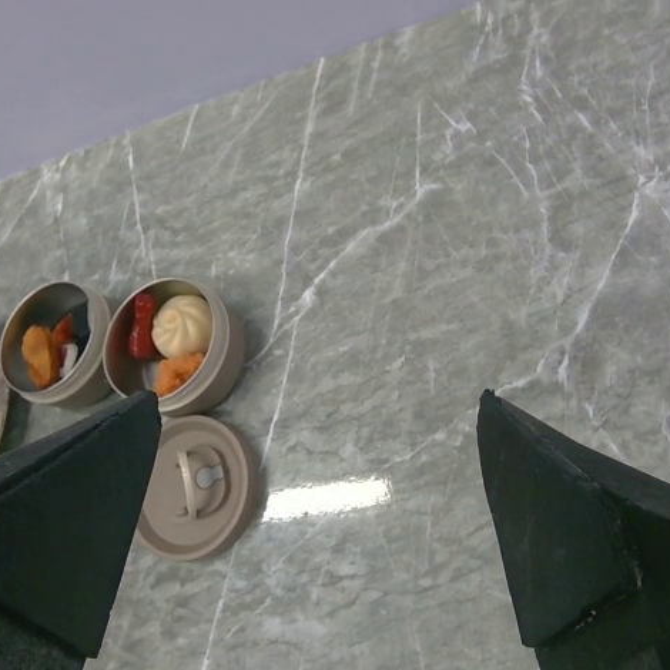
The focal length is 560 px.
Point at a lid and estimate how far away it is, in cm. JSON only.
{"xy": [201, 493], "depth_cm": 44.4}
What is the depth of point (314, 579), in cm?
41.1
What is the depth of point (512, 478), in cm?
11.8
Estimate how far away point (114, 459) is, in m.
0.121
